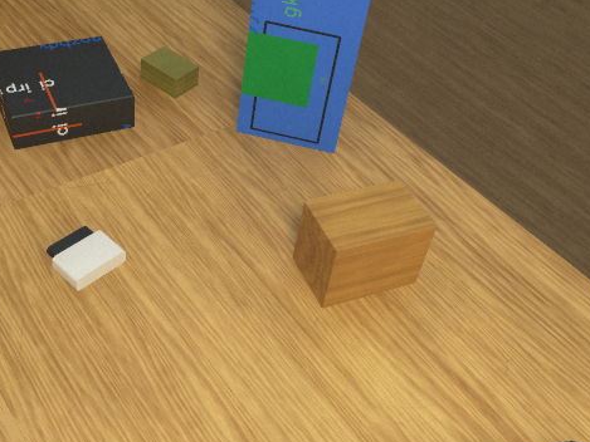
* **the block at (169, 72) behind the plug at (84, 256) (depth):** 12.3 centimetres
* **the surface at (454, 45) behind the surface at (292, 217) (depth):** 182.6 centimetres
* **the box at (59, 92) range from camera:** 53.6 centimetres
* **the surface at (560, 372) camera depth:** 46.9 centimetres
* **the surface at (488, 170) depth from viewpoint:** 197.8 centimetres
